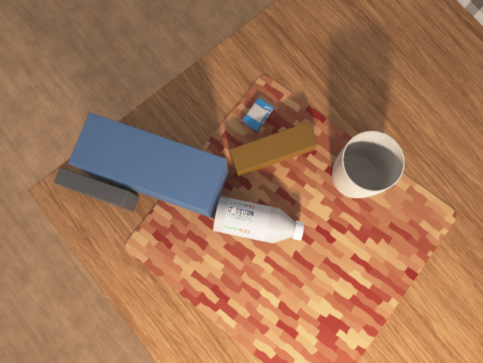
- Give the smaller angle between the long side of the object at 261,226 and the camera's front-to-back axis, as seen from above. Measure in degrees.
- 76 deg.
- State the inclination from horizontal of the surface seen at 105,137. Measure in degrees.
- 0 deg.
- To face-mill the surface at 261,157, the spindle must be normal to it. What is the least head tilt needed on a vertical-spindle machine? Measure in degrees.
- 0 deg.
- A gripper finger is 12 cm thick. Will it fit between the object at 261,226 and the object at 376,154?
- No.
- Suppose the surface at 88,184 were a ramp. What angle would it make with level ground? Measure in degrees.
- 0 deg.
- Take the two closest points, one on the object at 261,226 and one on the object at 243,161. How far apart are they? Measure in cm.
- 4 cm.
